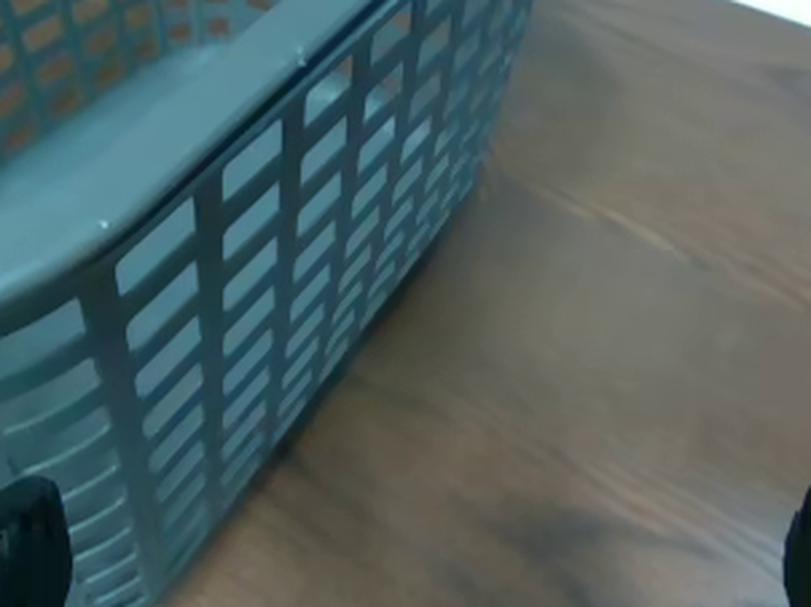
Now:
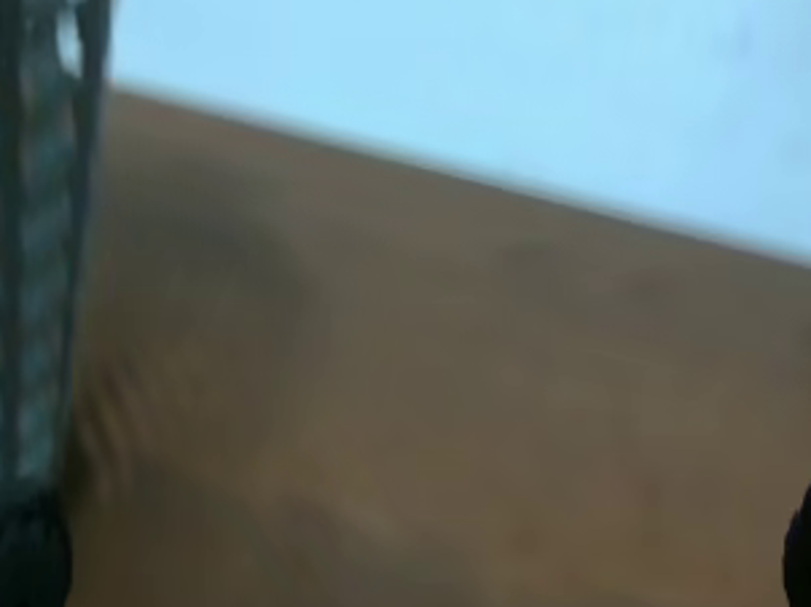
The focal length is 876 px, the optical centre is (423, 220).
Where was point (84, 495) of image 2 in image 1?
[472, 196]
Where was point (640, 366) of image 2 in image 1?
out of view
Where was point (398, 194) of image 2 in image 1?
[686, 15]
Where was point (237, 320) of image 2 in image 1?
[563, 100]
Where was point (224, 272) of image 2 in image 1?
[551, 65]
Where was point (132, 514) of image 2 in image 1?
[502, 211]
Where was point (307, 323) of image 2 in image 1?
[613, 107]
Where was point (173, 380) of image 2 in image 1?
[521, 134]
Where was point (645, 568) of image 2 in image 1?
out of view
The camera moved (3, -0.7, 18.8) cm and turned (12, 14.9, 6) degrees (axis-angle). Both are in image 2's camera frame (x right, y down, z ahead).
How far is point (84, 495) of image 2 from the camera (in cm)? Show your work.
In image 1: (472, 196)
Lens distortion: small
Corrected for the turn = (472, 196) rotated by (-12, -14.9, -6) degrees = (247, 390)
Disparity in x = 247 - 84 = 163 px
Pixels from centre = 247 - 423 = -176 px
Depth = (focal length * move right - pixels from centre * move ahead) / disparity = (876 * 3 - (-176) * 18.8) / 163 = (2628 - (-3308.8)) / 163 = 5936.8 / 163 = 36.4 cm
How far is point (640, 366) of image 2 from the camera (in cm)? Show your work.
In image 1: out of view, so can't triangulate
Depth ~ 49.3 cm
